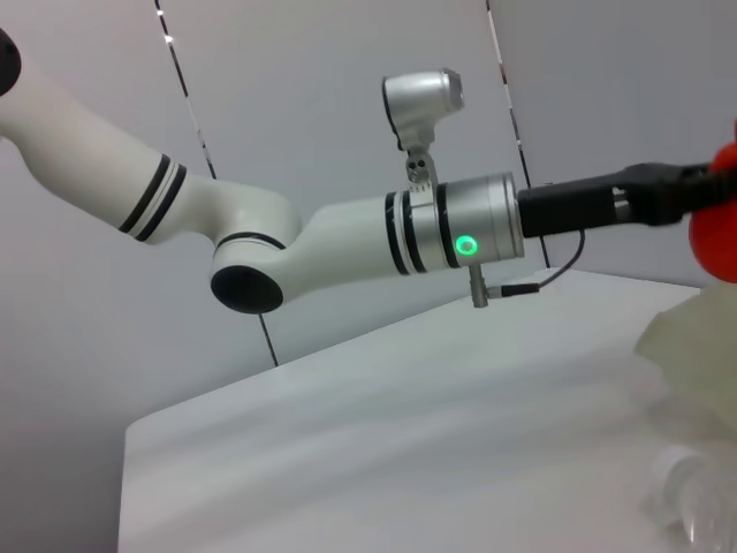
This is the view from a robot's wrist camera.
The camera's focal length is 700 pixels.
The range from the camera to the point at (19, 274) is 797mm.
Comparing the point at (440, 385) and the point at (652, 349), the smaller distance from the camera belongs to the point at (652, 349).
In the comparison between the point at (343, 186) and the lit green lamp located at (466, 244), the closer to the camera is the lit green lamp located at (466, 244).
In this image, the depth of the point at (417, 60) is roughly 899mm.
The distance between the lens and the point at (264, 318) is 896mm.
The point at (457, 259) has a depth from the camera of 470mm.
